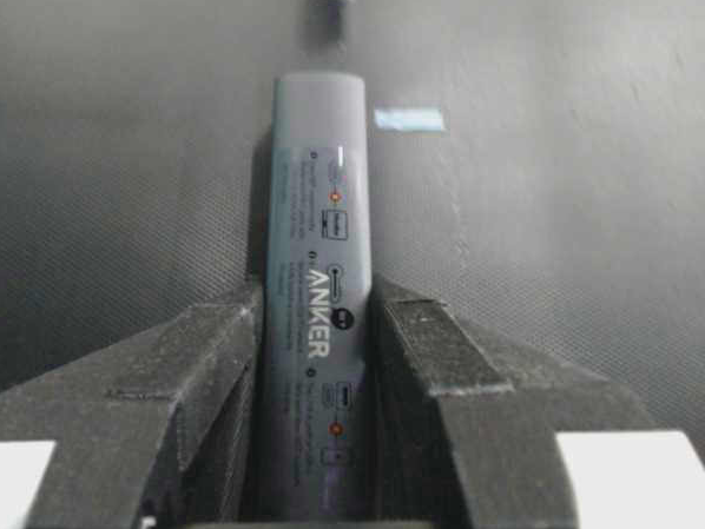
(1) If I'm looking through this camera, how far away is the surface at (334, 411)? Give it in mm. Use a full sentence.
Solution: The surface at (334, 411) has a depth from the camera of 137 millimetres.
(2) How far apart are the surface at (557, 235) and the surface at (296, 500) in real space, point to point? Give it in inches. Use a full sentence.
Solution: The estimated distance from the surface at (296, 500) to the surface at (557, 235) is 3.0 inches.
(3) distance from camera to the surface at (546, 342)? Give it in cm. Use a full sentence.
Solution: Along the camera's viewing axis, the surface at (546, 342) is 15.8 centimetres out.
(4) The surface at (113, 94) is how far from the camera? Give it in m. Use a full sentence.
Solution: Relative to the camera, the surface at (113, 94) sits at a depth of 0.162 metres.
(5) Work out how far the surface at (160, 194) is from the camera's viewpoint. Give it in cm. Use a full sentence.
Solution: The range from the camera to the surface at (160, 194) is 15.3 centimetres.
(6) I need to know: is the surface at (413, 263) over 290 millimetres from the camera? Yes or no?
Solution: No
